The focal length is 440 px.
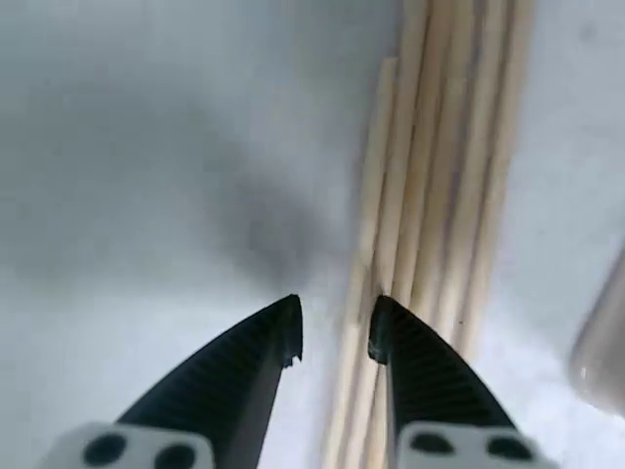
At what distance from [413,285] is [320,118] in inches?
2.28

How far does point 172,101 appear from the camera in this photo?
0.116 metres

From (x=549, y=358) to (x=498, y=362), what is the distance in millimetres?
17

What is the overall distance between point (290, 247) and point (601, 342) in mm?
104

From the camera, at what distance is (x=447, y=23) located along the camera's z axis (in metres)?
0.118

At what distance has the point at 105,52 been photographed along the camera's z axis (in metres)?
0.112

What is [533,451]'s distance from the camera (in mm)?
73

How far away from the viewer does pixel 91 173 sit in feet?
0.389

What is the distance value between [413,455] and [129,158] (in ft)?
0.325

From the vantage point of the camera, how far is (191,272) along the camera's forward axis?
128mm

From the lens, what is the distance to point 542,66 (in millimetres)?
122

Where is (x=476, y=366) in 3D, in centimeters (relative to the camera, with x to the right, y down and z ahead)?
(5.1, 4.3, 14.5)

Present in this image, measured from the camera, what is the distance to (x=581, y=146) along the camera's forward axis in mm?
129

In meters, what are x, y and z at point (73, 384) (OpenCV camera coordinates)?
(-0.074, 0.045, 0.132)

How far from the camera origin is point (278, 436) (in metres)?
0.146

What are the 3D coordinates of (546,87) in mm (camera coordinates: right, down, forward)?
(63, -41, 124)

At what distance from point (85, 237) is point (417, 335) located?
94mm

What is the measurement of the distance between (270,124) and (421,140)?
4.3 cm
